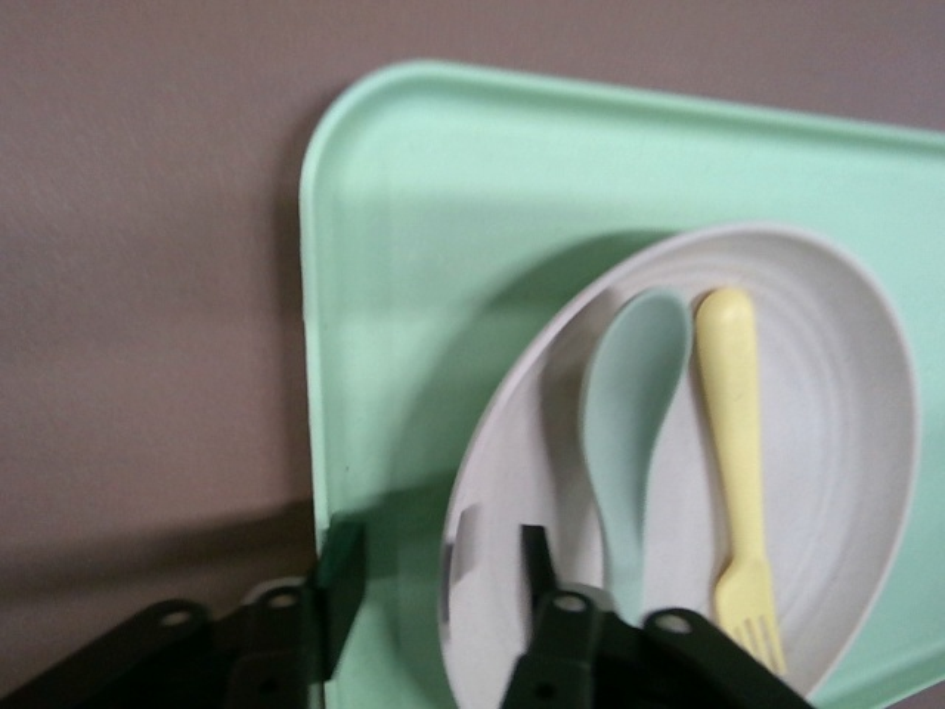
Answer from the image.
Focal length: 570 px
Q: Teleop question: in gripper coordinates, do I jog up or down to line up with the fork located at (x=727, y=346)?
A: Up.
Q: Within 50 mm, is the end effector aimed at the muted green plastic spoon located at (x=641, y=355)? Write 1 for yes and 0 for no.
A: 0
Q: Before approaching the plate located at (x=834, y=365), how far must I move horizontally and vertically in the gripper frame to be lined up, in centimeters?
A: 15.0 cm right, then 5.5 cm up.
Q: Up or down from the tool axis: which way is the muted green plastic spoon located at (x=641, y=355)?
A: Up.
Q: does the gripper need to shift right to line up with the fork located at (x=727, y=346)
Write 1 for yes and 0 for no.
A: 1
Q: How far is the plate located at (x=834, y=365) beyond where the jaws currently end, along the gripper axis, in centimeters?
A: 6.2 cm.
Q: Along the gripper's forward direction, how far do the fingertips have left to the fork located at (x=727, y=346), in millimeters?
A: 31 mm.
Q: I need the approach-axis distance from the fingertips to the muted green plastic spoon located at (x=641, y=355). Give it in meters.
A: 0.006 m.
